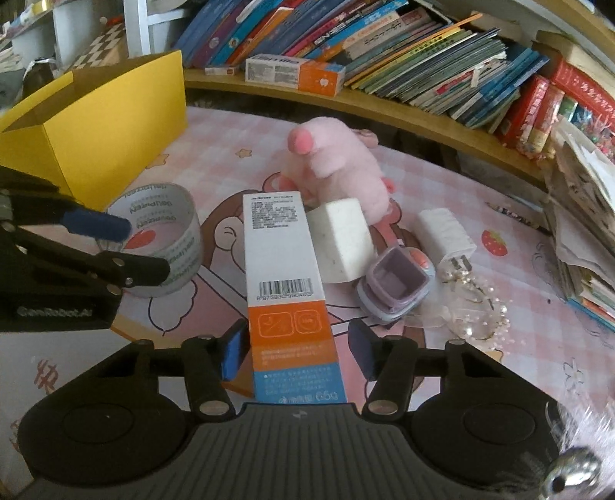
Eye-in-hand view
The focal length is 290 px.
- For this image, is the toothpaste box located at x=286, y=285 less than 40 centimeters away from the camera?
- Yes.
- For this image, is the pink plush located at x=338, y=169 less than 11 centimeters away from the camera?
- No.
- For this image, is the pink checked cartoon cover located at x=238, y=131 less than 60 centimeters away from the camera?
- Yes.
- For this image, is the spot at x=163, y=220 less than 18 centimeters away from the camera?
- No.
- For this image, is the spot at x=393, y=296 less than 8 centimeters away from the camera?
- No.
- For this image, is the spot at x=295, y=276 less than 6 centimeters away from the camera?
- No.
